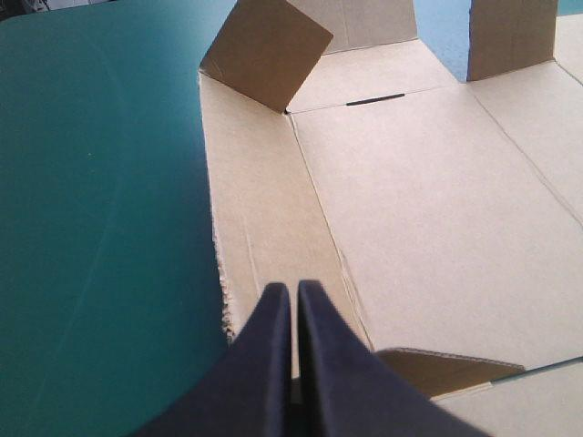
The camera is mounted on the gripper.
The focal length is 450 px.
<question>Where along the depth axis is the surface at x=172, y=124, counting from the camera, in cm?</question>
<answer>43.8 centimeters.</answer>
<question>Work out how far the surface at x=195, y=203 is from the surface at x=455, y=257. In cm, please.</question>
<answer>20.0 centimeters.</answer>
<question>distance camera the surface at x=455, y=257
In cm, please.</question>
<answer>31.4 centimeters.</answer>
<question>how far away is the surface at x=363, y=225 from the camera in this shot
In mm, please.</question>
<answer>338 millimeters.</answer>
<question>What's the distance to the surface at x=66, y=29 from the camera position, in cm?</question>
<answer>59.1 centimeters.</answer>
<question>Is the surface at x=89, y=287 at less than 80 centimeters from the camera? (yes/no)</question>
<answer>Yes.</answer>
